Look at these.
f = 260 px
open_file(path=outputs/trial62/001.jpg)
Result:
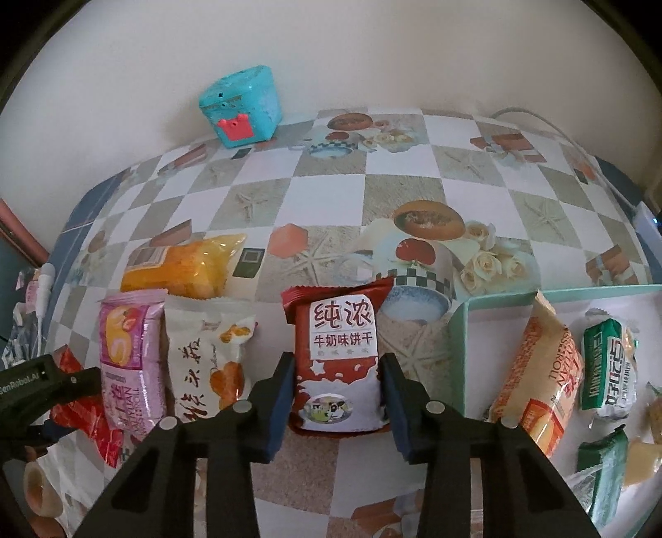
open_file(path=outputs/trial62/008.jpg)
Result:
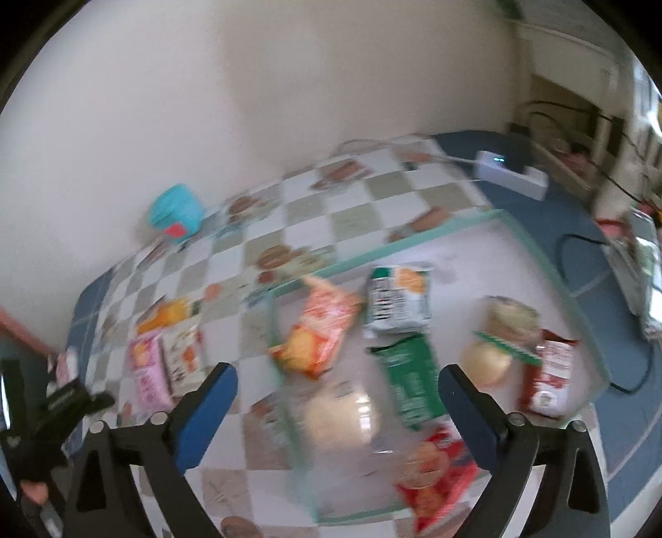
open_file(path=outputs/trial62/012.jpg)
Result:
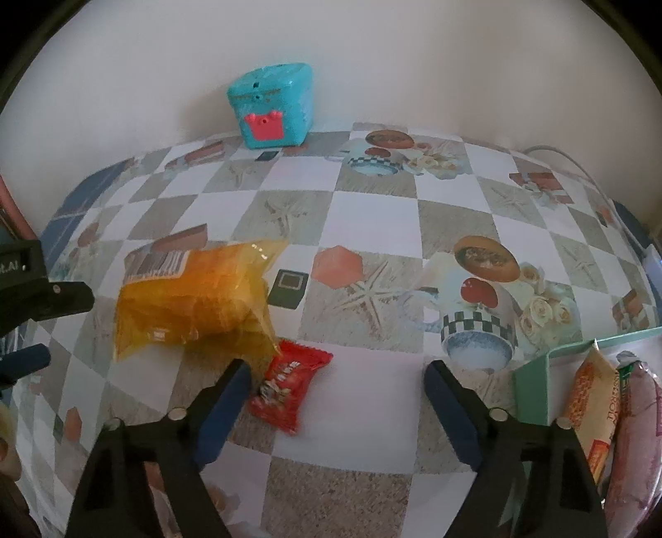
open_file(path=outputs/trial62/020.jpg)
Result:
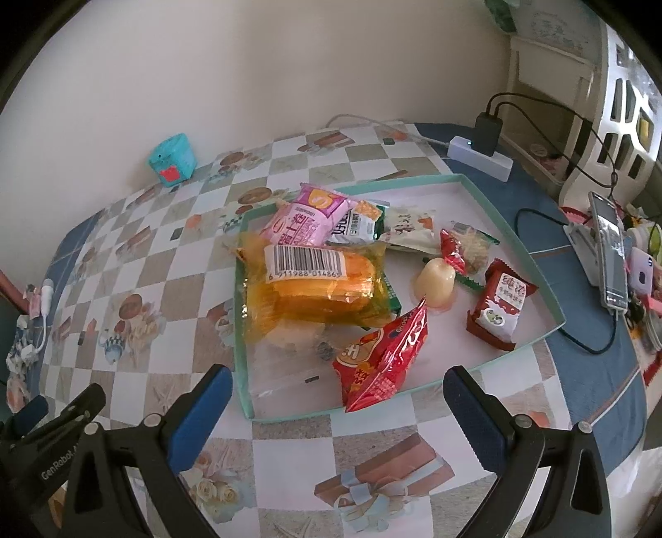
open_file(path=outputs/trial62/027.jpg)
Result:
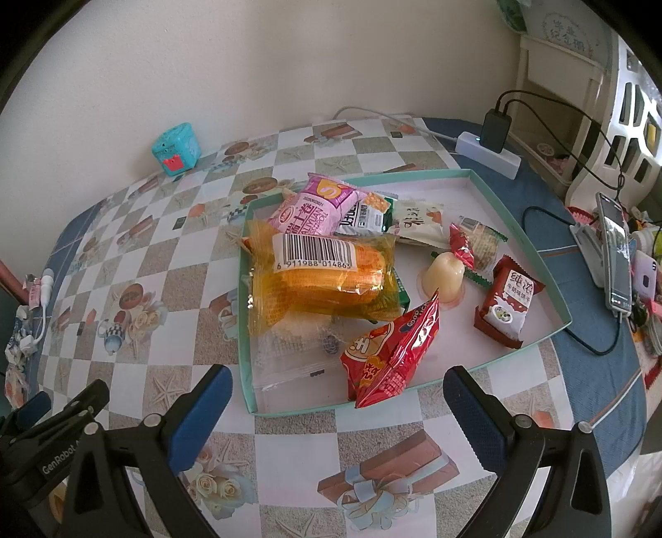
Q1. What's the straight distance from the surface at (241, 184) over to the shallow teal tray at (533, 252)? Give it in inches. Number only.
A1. 15.7

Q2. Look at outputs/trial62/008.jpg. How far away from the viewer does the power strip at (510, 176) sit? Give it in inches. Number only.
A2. 10.9

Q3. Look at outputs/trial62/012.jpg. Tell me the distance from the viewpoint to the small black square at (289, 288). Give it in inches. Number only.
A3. 5.7

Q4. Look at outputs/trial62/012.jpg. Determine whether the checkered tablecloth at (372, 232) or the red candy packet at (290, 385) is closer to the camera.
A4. red candy packet

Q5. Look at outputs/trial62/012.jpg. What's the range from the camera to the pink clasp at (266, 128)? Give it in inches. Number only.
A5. 8.6

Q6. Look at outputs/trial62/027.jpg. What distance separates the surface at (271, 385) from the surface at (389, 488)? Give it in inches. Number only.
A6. 4.8

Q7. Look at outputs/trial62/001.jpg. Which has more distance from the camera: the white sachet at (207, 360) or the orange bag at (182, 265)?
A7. orange bag

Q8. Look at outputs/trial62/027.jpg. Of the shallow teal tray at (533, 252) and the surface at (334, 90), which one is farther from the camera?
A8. surface at (334, 90)

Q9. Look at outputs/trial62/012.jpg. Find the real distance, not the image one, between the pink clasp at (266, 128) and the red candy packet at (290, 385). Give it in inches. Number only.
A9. 9.6

